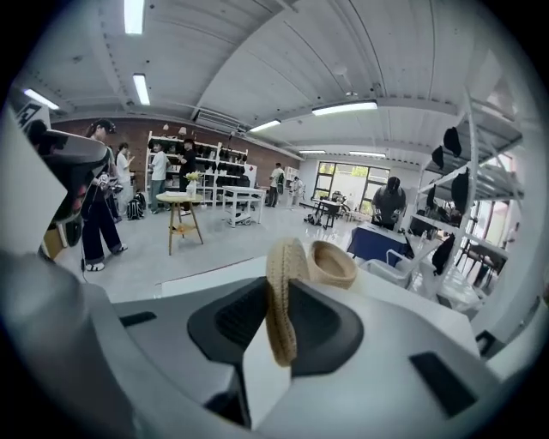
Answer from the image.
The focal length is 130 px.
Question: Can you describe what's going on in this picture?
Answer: A fisheye view from a gripper shows a tan woven-looking item between its dark jaws, in a bright room with people standing near shelves, tables and large windows.

Question: So how far away from us is point column 384, row 254 in this picture? Report lengths in meters. Leave out the unit.
Answer: 1.34

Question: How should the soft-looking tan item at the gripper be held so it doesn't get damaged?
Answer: Grip it gently but firmly, without squeezing so hard that its woven-looking surface gets crushed.

Question: Out of point column 190, row 143 and the box at column 334, row 263, which is closer in?
Answer: box at column 334, row 263

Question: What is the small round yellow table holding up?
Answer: A vase of flowers is standing on top of the small round table.

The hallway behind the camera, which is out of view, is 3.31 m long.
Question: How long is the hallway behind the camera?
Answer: 3.31 m

